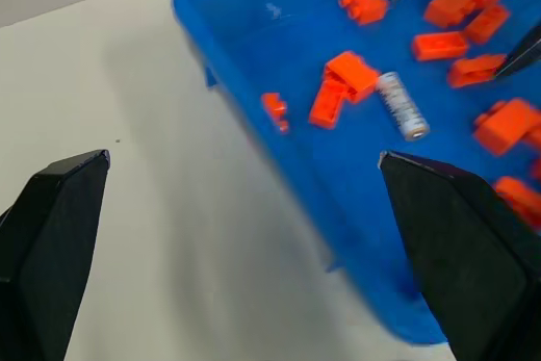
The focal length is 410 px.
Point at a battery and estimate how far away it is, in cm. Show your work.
Pixel: (413, 126)
Edges: (382, 74), (420, 138)
Size in the image = √((420 - 382)² + (138 - 74)²) = 74 px
Physical size ≈ 4.6 cm
Depth = focal length · physical size / size in the image = 410 · 4.6 / 74 = 25.5 cm
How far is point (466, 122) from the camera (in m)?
0.245
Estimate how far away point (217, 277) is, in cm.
22.2
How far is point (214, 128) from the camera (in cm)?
27.0
